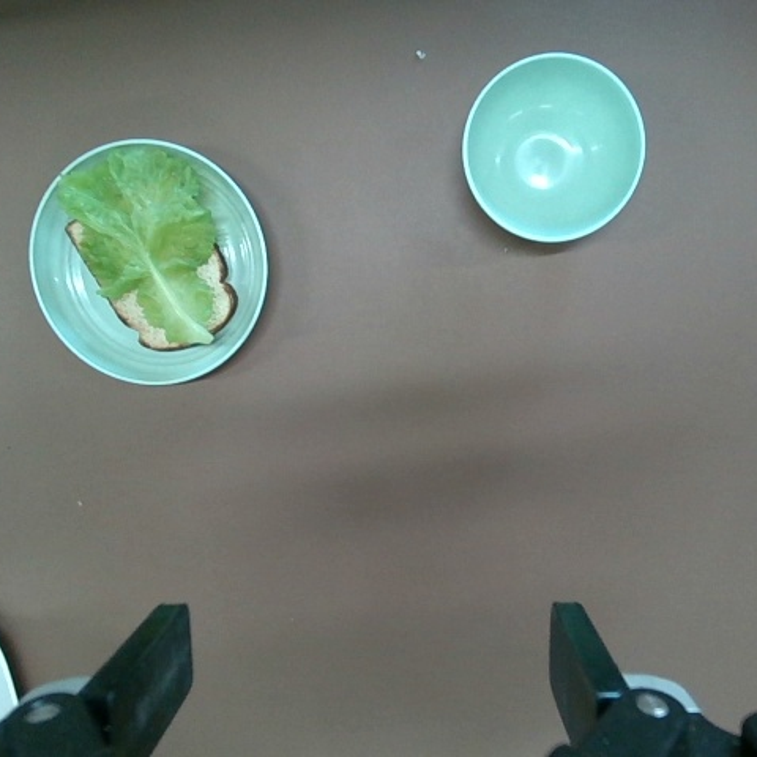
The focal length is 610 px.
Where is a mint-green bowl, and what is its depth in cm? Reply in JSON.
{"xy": [554, 130], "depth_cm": 48.2}
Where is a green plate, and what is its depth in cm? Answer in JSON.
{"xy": [81, 316], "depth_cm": 51.7}
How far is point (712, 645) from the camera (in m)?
0.560
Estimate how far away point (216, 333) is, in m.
0.528
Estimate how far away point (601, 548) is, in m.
0.549
